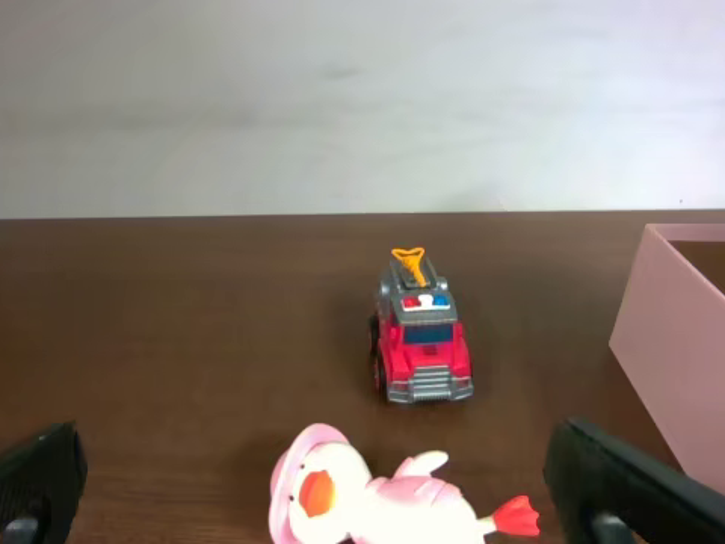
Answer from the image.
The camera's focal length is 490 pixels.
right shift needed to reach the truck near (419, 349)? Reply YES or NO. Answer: YES.
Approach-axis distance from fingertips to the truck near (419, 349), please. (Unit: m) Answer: 0.200 m.
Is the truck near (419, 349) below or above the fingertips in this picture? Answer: Above.
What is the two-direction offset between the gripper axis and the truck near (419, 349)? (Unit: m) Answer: Right: 0.067 m, down: 0.117 m.
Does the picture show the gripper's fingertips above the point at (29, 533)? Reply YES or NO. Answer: YES.
